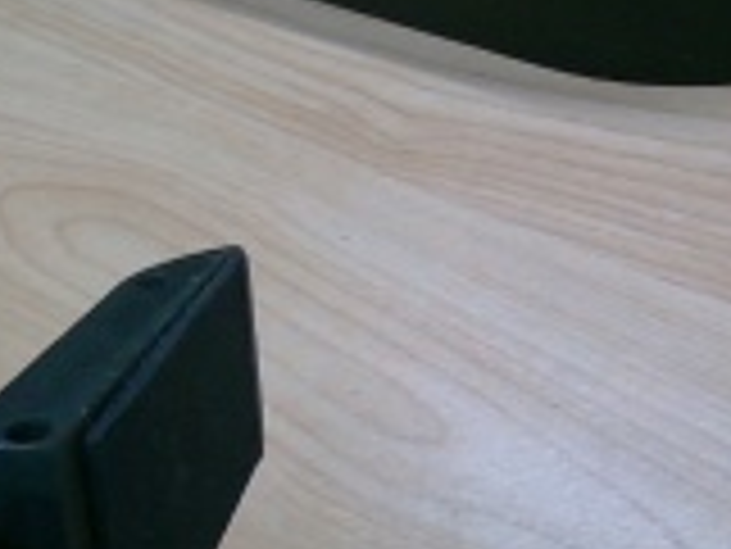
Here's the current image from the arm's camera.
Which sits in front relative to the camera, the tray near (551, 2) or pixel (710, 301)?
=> pixel (710, 301)
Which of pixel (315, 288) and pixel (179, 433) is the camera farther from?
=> pixel (315, 288)
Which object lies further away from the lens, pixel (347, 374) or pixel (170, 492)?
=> pixel (347, 374)
